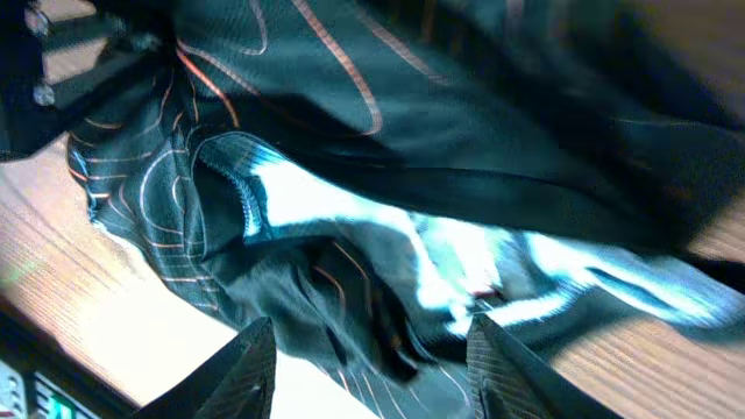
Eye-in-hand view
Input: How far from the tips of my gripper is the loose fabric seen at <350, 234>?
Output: about 2.9 in
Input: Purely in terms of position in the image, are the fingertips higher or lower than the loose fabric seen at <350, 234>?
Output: lower
